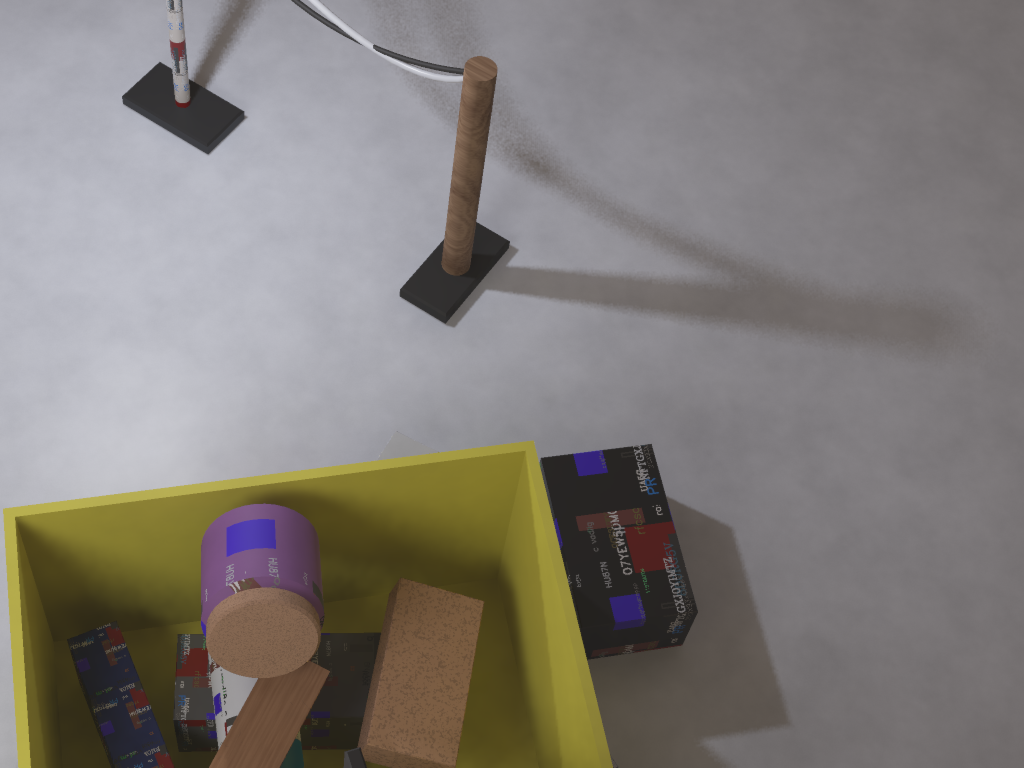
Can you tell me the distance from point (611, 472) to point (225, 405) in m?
0.348

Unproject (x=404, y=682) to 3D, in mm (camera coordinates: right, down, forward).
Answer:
(-79, 221, 1259)

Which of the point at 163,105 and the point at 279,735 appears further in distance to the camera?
the point at 163,105

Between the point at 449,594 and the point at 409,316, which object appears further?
the point at 409,316

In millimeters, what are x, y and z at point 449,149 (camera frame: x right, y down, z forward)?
(-62, -231, 1681)

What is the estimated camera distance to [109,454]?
1.464 m

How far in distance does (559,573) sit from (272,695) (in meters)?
0.217

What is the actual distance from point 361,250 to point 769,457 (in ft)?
1.398

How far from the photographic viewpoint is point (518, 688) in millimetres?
1386

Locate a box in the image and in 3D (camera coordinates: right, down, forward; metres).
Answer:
(421, 677), at (-0.067, 0.218, 1.266)

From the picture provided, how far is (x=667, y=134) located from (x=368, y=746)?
75.7cm

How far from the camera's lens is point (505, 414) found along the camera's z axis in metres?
1.526

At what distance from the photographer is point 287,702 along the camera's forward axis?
1187 mm

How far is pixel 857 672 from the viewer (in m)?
1.428

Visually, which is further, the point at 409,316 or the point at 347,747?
the point at 409,316

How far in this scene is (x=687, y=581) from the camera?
137.9 cm

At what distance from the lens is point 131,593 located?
1.321 meters

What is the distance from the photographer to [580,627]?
1351mm
